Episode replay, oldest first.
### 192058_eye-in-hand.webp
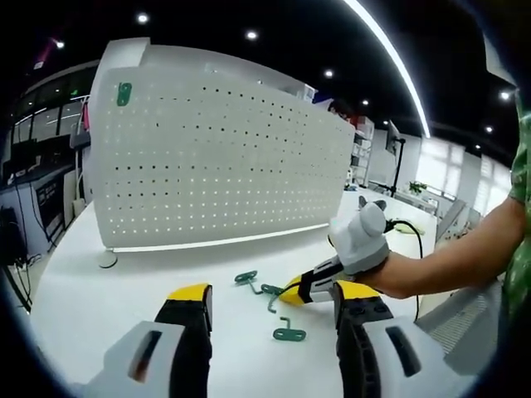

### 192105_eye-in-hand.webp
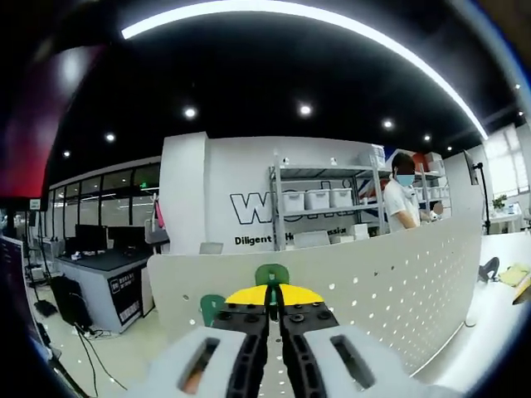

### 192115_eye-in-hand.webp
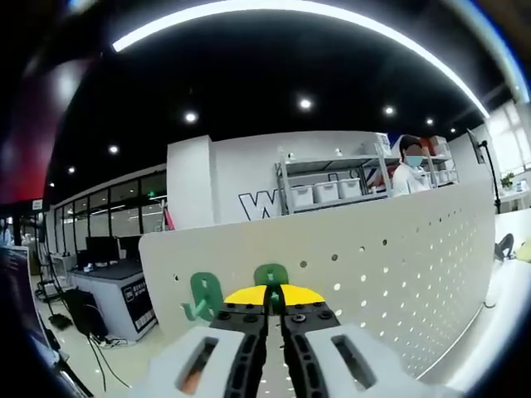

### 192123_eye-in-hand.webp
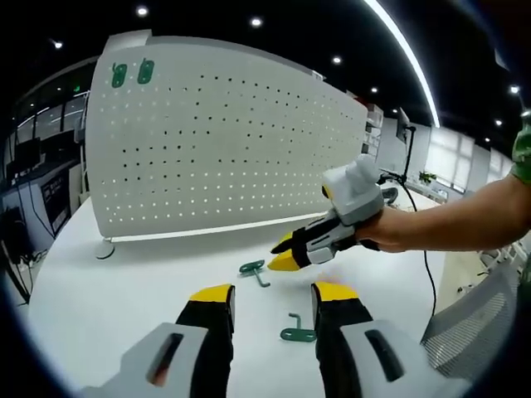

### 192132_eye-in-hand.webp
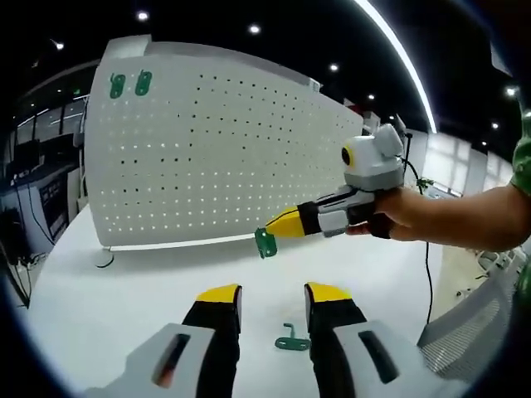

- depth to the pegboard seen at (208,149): 29.3 cm.
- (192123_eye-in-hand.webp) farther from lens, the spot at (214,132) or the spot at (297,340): The spot at (214,132).
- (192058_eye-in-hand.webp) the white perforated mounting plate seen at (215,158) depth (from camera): 32.7 cm.
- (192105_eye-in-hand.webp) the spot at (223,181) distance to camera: 259.2 cm.
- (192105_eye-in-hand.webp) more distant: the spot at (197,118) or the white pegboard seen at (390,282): The spot at (197,118).
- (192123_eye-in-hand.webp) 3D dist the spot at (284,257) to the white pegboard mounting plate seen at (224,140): 22.5 cm.
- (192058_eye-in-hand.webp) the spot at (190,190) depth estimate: 32.1 cm.
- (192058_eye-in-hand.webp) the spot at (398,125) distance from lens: 396.8 cm.
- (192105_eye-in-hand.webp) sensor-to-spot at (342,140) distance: 299.1 cm.
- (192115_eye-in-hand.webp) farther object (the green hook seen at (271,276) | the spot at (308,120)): The spot at (308,120).
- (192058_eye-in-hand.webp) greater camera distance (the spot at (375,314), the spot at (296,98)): The spot at (296,98).
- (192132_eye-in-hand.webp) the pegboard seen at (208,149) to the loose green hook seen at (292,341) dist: 32.4 cm.
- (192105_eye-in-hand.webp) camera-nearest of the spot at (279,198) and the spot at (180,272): The spot at (180,272).
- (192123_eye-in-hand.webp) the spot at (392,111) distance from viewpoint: 384.2 cm.
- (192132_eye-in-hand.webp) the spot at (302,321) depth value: 20.7 cm.
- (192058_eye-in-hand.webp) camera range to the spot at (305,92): 253.1 cm.
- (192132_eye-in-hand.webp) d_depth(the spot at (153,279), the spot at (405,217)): 6.0 cm.
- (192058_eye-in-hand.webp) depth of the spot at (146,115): 22.4 cm.
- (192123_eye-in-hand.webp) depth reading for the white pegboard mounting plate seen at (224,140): 29.8 cm.
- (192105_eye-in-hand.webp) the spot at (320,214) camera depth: 269.7 cm.
